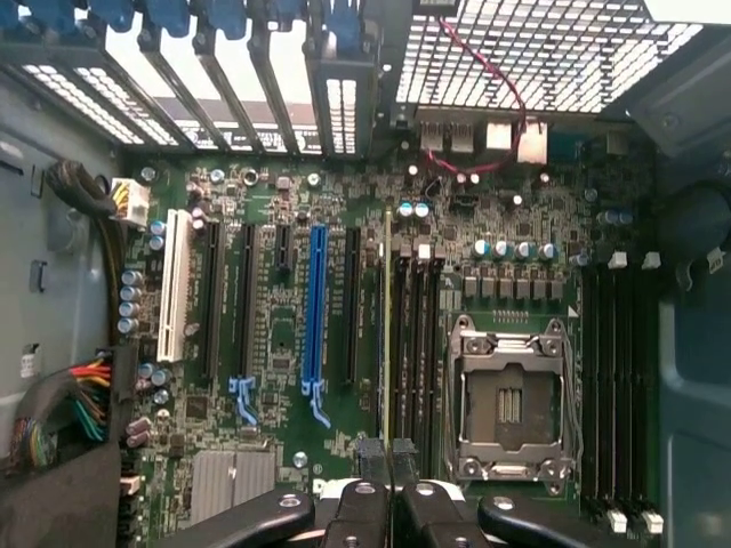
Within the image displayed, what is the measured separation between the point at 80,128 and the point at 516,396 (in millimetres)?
281

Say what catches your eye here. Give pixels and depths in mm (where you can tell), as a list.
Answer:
- ram (388, 320)
- CPU socket (507, 401): 263 mm

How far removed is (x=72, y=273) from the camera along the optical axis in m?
0.232

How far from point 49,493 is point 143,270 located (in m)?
0.126

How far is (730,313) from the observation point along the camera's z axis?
225 mm

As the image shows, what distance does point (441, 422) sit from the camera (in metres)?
0.262

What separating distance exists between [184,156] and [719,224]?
30.0 cm

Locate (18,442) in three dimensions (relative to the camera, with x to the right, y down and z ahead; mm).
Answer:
(-147, 69, 189)

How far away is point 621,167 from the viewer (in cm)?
28.0

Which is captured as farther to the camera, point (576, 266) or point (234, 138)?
point (576, 266)

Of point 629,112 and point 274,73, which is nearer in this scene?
point 274,73

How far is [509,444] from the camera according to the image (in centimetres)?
26.1

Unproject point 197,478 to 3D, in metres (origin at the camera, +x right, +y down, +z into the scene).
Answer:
(-0.093, 0.111, 0.249)

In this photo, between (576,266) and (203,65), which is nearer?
(203,65)

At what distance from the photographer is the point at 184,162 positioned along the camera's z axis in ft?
0.895

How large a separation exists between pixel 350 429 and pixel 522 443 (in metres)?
0.101

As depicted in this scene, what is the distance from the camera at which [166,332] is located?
25.1cm

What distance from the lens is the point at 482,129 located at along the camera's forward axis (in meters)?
0.257
